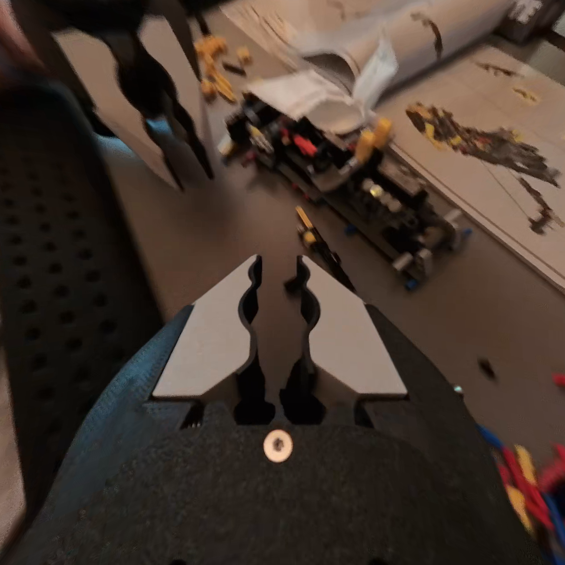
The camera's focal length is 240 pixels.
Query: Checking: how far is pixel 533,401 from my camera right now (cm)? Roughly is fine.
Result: 15 cm
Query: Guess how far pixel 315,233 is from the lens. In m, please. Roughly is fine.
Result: 0.19 m
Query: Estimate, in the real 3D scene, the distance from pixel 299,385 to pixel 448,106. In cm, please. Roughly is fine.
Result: 30 cm
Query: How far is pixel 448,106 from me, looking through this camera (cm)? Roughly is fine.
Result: 24 cm
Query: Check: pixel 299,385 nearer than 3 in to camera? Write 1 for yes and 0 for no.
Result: 0
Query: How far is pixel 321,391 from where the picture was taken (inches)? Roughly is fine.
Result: 3 in
